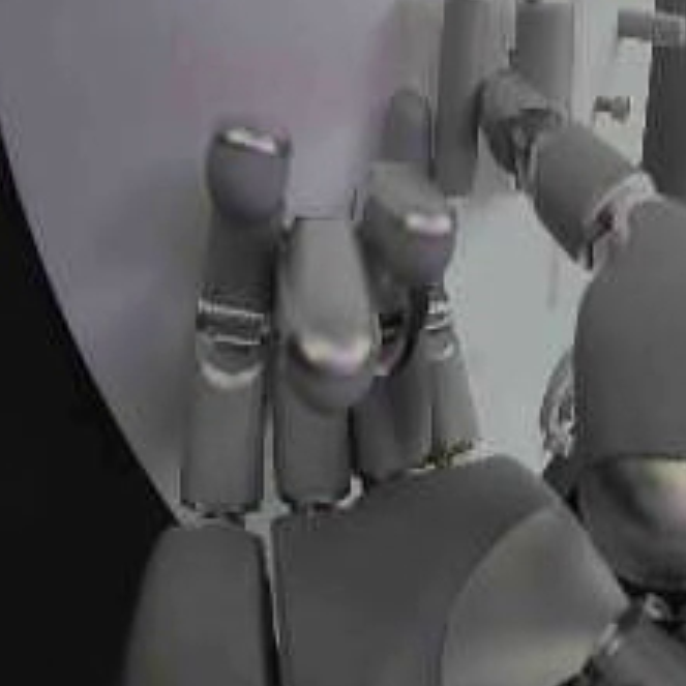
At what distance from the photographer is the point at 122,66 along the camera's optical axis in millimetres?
90

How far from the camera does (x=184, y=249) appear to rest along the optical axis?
117 millimetres

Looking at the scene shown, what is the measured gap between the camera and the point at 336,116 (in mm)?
125

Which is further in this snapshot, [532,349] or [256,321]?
[532,349]

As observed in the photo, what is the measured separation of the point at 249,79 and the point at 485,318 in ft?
0.480

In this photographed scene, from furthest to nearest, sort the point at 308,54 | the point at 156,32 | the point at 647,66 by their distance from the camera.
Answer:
the point at 647,66 → the point at 308,54 → the point at 156,32

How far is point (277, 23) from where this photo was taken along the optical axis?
0.104 meters

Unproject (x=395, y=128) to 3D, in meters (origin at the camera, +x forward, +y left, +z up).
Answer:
(0.130, -0.016, 0.057)

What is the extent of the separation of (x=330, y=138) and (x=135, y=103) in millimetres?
60

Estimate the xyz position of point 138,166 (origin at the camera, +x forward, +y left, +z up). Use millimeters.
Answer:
(101, 55, 33)

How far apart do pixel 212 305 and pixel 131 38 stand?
5.6cm

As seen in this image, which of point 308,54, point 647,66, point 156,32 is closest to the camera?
point 156,32

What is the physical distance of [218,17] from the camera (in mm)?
96

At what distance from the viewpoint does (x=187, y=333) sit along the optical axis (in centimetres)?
12.8

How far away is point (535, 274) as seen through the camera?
0.222 meters

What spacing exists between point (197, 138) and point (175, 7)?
0.028m

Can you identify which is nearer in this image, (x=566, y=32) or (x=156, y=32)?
(x=156, y=32)

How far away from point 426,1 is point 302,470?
126 millimetres

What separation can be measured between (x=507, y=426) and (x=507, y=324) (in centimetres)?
6.9

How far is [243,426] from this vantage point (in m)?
0.099

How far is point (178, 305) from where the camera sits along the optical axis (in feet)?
0.400

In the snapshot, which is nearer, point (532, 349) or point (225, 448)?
point (225, 448)

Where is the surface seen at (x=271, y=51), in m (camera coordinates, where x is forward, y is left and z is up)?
(0.107, 0.024, 0.063)
